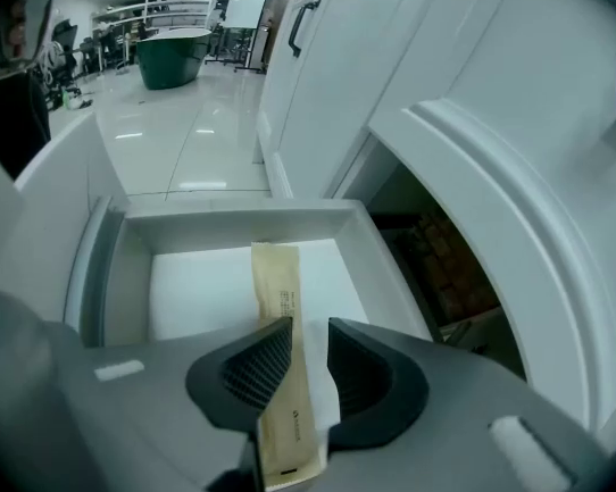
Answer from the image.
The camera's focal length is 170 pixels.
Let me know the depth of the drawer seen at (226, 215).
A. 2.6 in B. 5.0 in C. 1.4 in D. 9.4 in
B. 5.0 in

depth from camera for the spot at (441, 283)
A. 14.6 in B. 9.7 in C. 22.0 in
A. 14.6 in

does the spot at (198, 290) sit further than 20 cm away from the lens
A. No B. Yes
A. No

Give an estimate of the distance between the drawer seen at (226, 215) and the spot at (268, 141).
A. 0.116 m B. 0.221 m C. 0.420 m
C. 0.420 m

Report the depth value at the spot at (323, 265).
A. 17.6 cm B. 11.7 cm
A. 17.6 cm

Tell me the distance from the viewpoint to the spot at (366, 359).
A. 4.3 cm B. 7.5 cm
B. 7.5 cm

